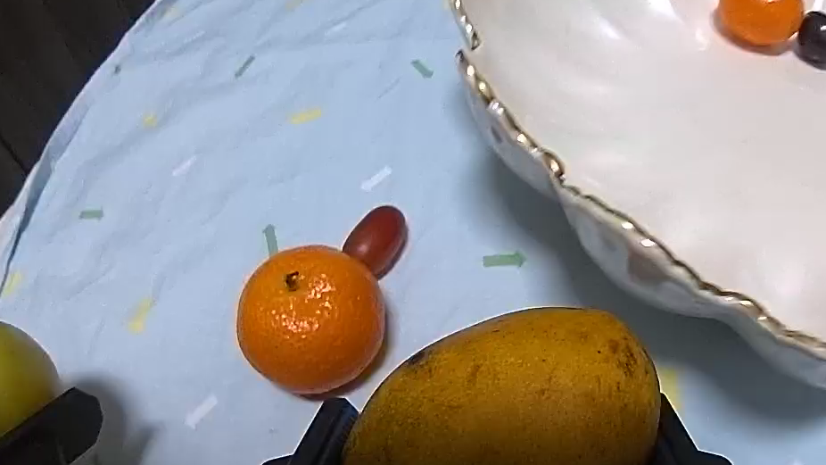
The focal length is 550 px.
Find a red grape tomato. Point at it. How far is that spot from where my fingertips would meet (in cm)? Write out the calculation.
Where the fingertips would meet: at (497, 411), depth ≈ 12.9 cm
Red grape tomato: at (377, 234), depth ≈ 18.6 cm
Ahead = object depth - fingertip depth = 18.6 - 12.9 = 5.7 cm
Right of the fingertips ≈ -4.1 cm
Down from the fingertips ≈ -4.5 cm
Straight-line distance = sqrt(ahead^2 + right^2 + down^2) = sqrt(5.7^2 + (-4.1)^2 + (-4.5)^2) = 8.3 cm
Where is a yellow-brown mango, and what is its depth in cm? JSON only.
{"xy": [498, 461], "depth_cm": 8.7}
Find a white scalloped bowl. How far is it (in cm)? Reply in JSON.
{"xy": [665, 145], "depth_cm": 21.1}
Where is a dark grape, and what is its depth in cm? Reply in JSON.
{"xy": [820, 37], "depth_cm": 22.9}
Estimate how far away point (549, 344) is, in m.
0.098
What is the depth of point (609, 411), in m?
0.091
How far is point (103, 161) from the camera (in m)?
0.225
